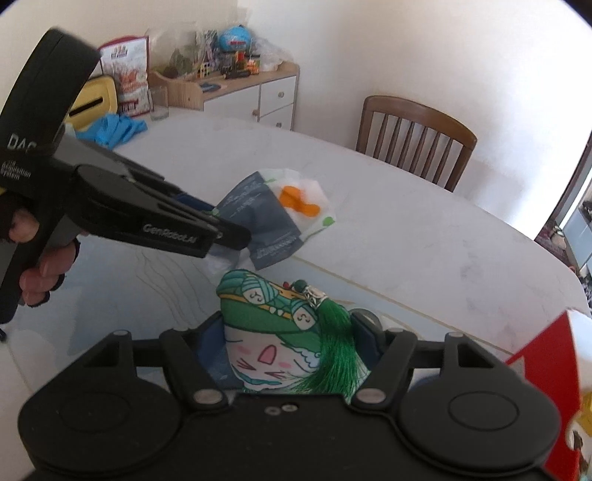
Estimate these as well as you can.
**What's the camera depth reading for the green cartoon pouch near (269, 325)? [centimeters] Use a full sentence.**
The green cartoon pouch near (269, 325) is at a depth of 12.3 cm.

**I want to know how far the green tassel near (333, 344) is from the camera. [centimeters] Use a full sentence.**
From where the picture was taken, the green tassel near (333, 344) is about 12.3 cm away.

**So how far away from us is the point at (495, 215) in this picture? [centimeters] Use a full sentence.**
The point at (495, 215) lies at roughly 102.7 cm from the camera.

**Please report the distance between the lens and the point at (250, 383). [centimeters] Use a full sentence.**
The distance from the camera to the point at (250, 383) is 12.1 cm.

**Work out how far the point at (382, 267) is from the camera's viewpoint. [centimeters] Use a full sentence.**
The point at (382, 267) sits 30.5 cm from the camera.

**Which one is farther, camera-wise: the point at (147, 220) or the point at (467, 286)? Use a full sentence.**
Of the two, the point at (147, 220) and the point at (467, 286), the farther is the point at (467, 286).

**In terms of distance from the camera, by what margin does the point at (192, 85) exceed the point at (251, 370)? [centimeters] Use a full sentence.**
The depth offset of the point at (192, 85) relative to the point at (251, 370) is 50.1 cm.

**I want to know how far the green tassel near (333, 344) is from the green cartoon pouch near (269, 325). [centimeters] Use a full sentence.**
The direct distance between the green tassel near (333, 344) and the green cartoon pouch near (269, 325) works out to 3.1 cm.

